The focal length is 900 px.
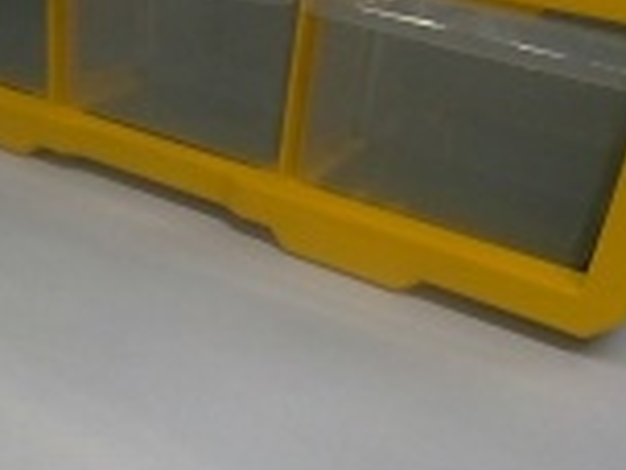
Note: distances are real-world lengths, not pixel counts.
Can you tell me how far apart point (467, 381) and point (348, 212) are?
81mm

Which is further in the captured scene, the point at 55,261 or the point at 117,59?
the point at 117,59

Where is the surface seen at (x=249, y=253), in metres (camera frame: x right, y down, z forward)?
(-0.026, 0.008, 0.355)

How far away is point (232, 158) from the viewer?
0.371 metres

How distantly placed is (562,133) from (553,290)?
51 millimetres

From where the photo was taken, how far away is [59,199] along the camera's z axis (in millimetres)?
376

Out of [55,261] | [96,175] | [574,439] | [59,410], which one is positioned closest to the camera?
[59,410]

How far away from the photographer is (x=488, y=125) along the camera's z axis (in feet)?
1.040

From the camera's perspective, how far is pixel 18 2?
397mm

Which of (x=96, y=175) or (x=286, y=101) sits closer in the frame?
(x=286, y=101)

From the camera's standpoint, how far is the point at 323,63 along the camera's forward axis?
0.338 meters

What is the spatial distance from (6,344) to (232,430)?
8.2cm

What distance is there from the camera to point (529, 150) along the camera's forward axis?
1.027 feet

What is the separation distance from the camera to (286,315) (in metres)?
0.318

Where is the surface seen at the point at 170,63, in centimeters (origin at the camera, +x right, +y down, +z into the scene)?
(-5.9, -7.0, 37.2)

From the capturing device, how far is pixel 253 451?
249 mm

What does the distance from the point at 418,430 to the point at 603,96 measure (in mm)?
118

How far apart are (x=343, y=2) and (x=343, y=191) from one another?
0.071m

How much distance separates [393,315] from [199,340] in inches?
2.89

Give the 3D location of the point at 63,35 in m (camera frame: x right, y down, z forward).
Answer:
(-0.110, -0.087, 0.391)

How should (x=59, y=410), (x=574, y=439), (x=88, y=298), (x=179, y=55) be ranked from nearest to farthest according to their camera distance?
(x=59, y=410)
(x=574, y=439)
(x=88, y=298)
(x=179, y=55)

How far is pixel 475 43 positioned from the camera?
0.988ft
